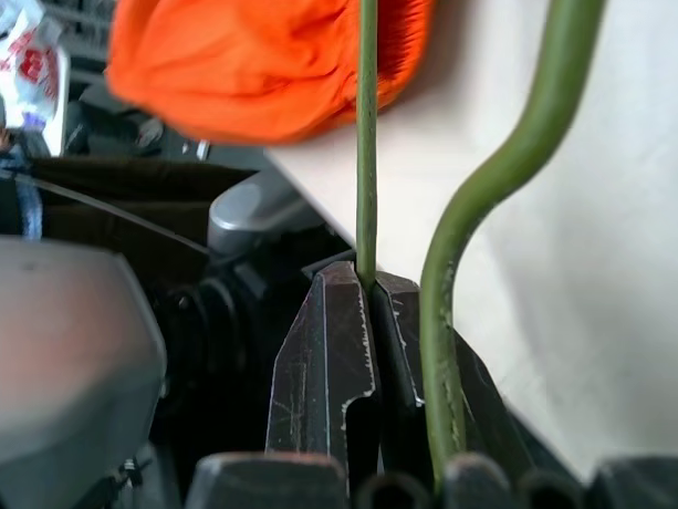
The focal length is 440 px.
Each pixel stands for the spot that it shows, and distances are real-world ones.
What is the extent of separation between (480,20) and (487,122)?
0.116 ft

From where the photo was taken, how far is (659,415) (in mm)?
124

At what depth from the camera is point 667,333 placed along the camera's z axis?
0.122 m

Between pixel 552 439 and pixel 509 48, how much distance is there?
0.130 meters

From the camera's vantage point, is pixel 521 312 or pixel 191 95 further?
pixel 191 95

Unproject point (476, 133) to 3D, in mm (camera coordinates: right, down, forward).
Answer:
(48, -43, 156)

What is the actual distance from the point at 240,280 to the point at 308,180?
183 millimetres

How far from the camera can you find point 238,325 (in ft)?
1.131

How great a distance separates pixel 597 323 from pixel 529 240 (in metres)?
0.032

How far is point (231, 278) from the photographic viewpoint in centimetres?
37.1

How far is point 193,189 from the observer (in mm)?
868

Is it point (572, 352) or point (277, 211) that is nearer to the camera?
point (572, 352)

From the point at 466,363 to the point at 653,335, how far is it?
94 millimetres

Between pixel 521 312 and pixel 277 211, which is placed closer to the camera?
pixel 521 312

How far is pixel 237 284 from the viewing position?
36.8cm

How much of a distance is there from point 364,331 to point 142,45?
304 mm

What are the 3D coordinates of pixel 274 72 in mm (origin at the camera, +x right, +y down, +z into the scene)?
(-30, -85, 202)

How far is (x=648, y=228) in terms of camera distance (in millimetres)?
124

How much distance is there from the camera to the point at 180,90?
0.260 metres

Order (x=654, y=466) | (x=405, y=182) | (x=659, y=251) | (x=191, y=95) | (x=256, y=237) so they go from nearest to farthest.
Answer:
(x=654, y=466) → (x=659, y=251) → (x=405, y=182) → (x=191, y=95) → (x=256, y=237)

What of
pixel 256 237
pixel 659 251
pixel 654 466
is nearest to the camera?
pixel 654 466

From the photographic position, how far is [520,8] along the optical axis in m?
0.144

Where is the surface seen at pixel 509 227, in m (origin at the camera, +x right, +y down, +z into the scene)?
(0.058, -0.009, 0.150)
